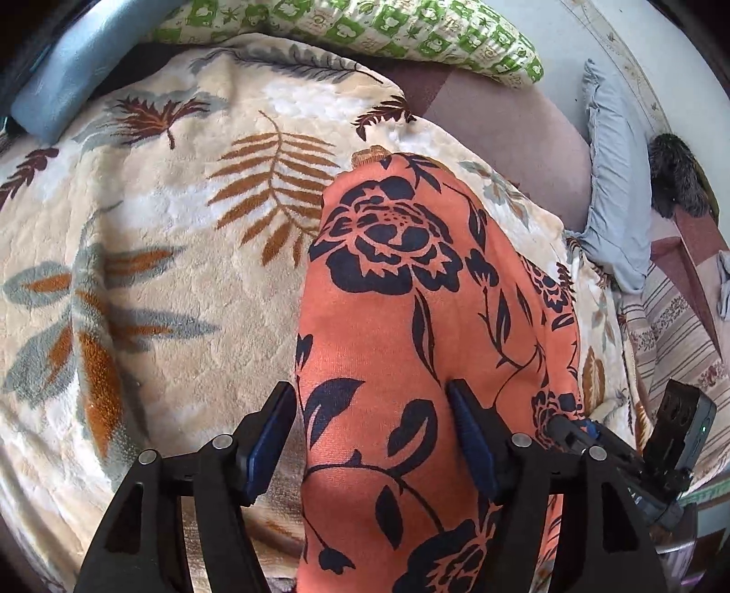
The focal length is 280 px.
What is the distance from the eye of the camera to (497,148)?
433 millimetres

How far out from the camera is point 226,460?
6.8 cm

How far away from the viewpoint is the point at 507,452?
2.82 inches

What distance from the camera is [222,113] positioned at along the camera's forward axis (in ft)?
0.714

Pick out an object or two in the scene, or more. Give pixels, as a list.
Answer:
- pale blue cushion (615, 182)
- green-and-white quilted pillow (365, 32)

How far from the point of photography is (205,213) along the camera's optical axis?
0.573 ft

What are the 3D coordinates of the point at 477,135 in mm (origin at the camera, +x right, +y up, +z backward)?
(201, 322, -414)

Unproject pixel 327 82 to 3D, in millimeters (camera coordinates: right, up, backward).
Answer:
(-51, 297, -273)

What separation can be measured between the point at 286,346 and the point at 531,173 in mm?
589

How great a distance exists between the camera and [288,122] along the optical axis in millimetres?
258

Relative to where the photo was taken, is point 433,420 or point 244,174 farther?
point 244,174

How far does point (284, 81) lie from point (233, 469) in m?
0.393

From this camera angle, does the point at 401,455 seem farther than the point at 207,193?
No

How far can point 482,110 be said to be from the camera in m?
0.382

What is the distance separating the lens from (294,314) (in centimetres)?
18.4

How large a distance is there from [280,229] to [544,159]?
0.585 m
